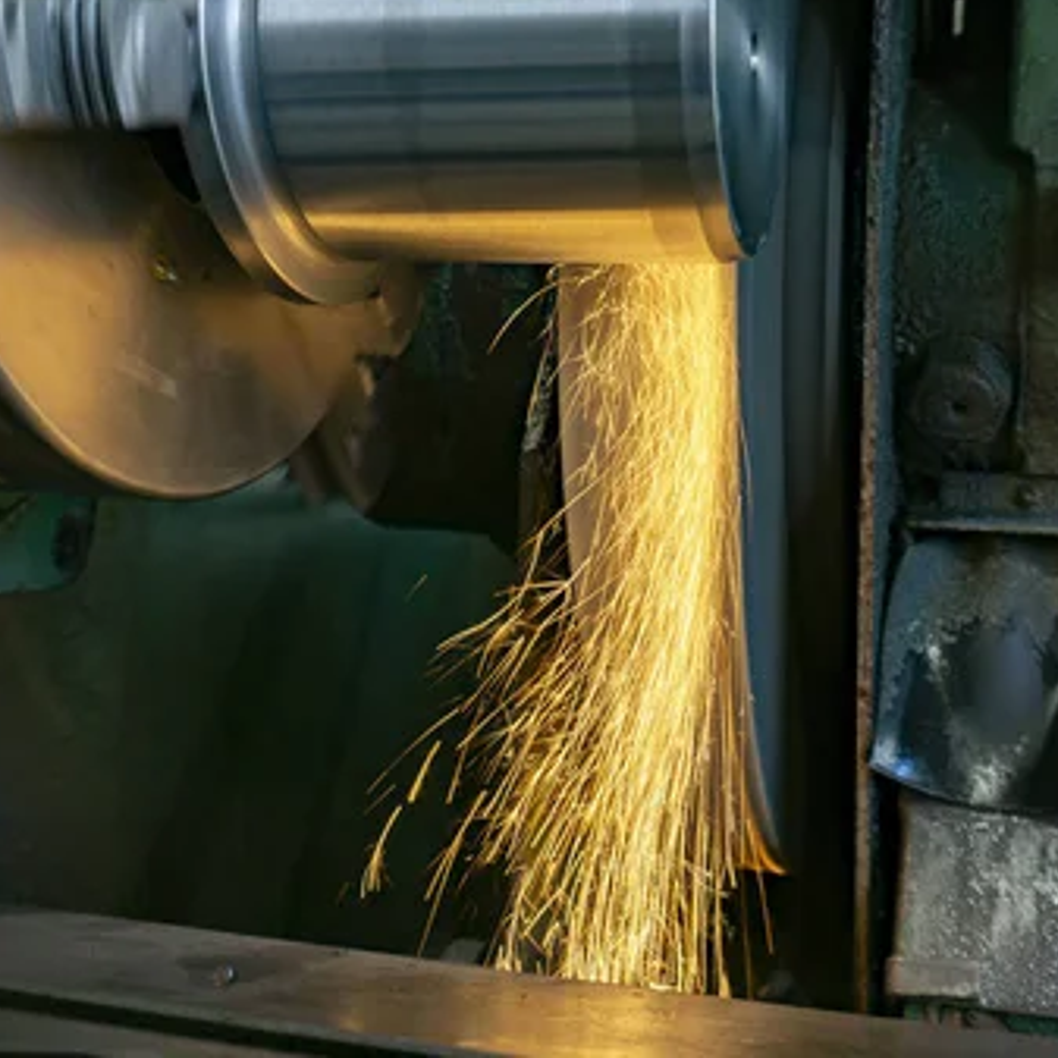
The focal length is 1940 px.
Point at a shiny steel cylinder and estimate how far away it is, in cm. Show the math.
Position in the image: (529, 51)
Edge pixels: (265, 39), (786, 58)
Size in pixels = √((786 − 265)² + (58 − 39)²) = 521 px
Physical size ≈ 16.5 cm
Depth = focal length × physical size ÷ size in pixels = 1940 × 16.5 ÷ 521 = 61.4 cm
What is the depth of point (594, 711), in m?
0.80
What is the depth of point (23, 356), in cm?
60.1
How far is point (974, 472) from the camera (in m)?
0.86
